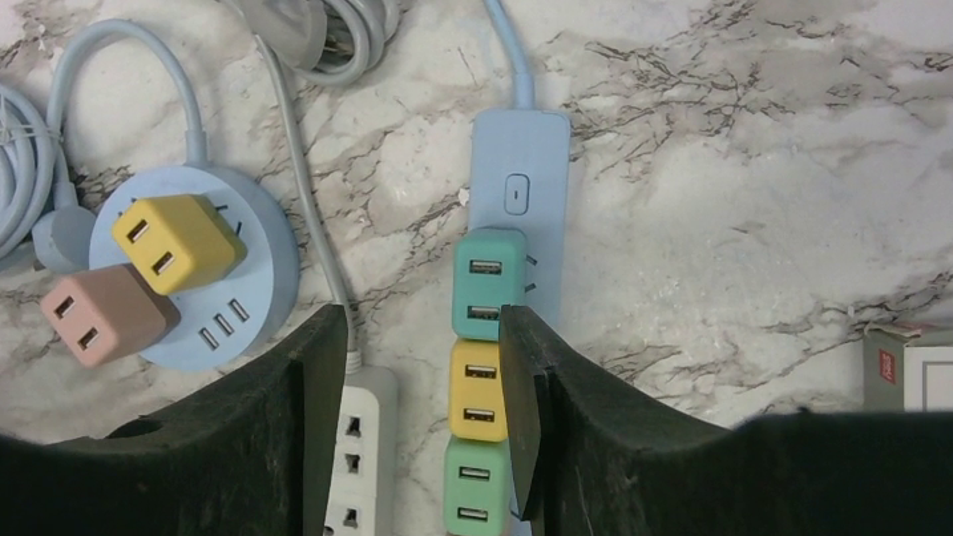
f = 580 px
**Which of the white power strip near (362, 488) or the plug near (182, 248) survives longer if the picture is cropped downward from its top? Format: JSON**
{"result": "the white power strip"}

**If the column index for the teal adapter near (491, 248) were accidentally copied from the plug near (182, 248), would it be too small or too large, with columns numbered left to right? Format: JSON**
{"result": "too small"}

**To push the plug near (182, 248) away from the teal adapter near (491, 248), which side of the plug near (182, 248) does my hand go on, left or right, from the camera's view? Format: JSON**
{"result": "right"}

**After turning the picture upside down, would the white power strip near (362, 488) end up nearer the top edge than the teal adapter near (491, 248)? Format: JSON**
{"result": "yes"}

